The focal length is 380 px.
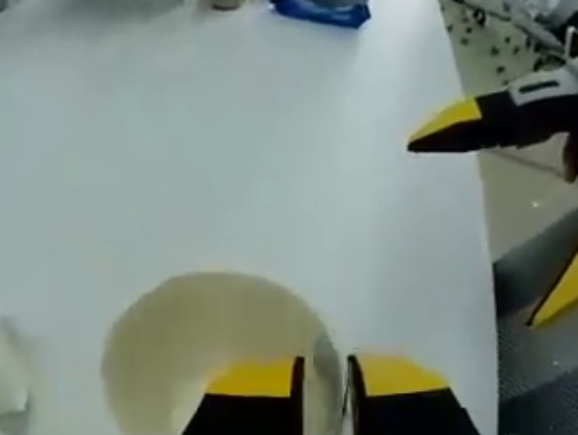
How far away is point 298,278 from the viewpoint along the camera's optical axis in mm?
255

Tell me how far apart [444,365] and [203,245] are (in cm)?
18.0

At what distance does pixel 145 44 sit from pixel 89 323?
41.2 centimetres

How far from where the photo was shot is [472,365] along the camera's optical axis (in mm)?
220

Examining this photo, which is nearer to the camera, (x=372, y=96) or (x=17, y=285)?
(x=17, y=285)

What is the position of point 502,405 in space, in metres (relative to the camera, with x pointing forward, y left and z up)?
(0.212, -0.142, -0.134)

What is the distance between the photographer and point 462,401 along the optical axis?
0.664 ft

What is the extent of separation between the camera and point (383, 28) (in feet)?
2.13

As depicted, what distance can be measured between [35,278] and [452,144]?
0.28 metres

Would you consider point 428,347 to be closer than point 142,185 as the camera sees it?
Yes

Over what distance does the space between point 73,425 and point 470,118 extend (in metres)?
0.28

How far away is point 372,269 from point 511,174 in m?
1.95

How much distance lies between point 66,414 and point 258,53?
0.47 m

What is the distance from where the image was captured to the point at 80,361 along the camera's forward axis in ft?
0.62

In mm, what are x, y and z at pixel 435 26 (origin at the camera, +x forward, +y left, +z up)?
(735, -325, 424)

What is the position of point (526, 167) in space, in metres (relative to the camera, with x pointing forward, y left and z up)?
(1.899, -1.367, 0.261)

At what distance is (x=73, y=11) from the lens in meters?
0.56

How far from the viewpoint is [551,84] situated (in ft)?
0.59

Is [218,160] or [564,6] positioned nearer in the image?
[218,160]

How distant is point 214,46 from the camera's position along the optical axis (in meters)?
0.49

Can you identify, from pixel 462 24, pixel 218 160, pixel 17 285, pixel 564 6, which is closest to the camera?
pixel 17 285

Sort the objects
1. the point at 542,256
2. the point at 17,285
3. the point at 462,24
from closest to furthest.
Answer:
the point at 17,285, the point at 542,256, the point at 462,24

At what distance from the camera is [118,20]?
0.53 m
